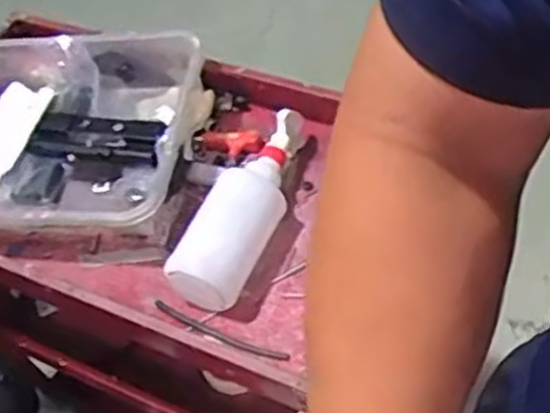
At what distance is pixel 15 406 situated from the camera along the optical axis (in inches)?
50.03

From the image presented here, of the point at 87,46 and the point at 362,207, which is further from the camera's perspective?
the point at 87,46

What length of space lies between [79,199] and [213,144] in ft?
0.572

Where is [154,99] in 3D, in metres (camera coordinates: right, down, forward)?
(-0.153, -0.134, 1.024)

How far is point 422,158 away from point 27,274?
25.46 inches

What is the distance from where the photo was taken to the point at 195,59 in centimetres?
93.9

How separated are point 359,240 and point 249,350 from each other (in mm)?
496

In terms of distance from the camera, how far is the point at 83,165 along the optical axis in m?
0.954

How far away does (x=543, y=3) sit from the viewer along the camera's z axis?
0.252m

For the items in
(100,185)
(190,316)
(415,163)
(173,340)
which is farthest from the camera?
(100,185)

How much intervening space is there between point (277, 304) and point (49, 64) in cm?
44.6

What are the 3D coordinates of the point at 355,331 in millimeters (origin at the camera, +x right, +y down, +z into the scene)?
(34, 52, 327)

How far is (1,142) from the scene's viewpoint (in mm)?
1104

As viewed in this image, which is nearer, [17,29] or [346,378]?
[346,378]

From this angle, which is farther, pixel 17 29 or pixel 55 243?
pixel 17 29

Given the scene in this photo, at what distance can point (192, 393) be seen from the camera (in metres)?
1.040

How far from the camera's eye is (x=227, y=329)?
81.6cm

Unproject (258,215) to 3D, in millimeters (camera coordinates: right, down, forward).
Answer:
(-18, 10, 853)

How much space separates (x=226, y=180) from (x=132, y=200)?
14.6 cm

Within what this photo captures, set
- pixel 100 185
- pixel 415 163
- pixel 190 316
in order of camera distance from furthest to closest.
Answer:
pixel 100 185, pixel 190 316, pixel 415 163

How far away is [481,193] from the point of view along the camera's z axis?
323 mm

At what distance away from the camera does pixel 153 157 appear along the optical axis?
94.0 centimetres

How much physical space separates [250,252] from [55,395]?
0.814 meters
